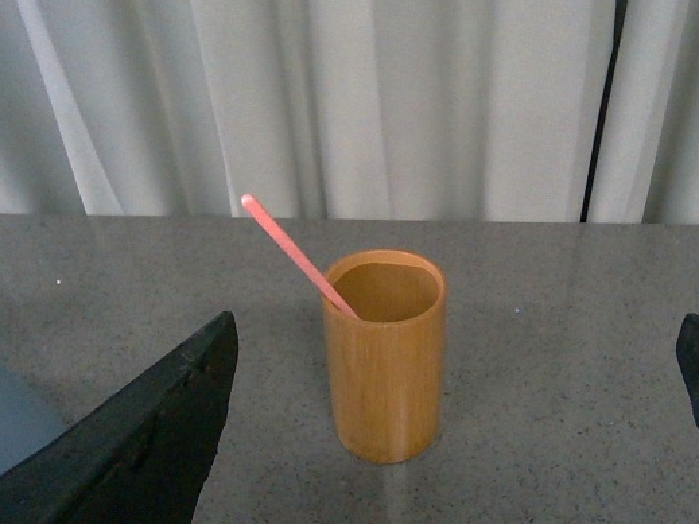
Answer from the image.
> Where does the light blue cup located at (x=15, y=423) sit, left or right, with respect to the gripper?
Left
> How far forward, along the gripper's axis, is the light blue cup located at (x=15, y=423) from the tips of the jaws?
126 mm
